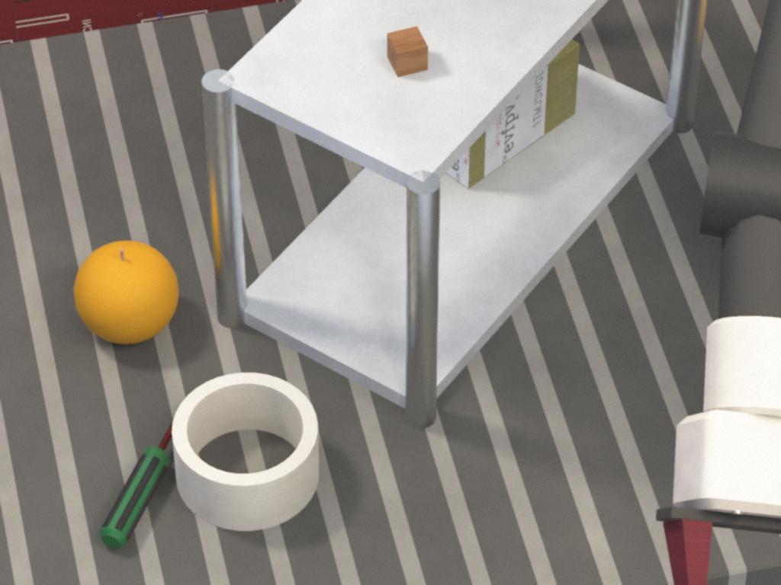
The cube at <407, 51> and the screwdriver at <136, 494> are 0.34 meters apart.
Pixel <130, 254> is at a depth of 1.98 meters.
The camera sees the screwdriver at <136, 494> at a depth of 1.90 meters.
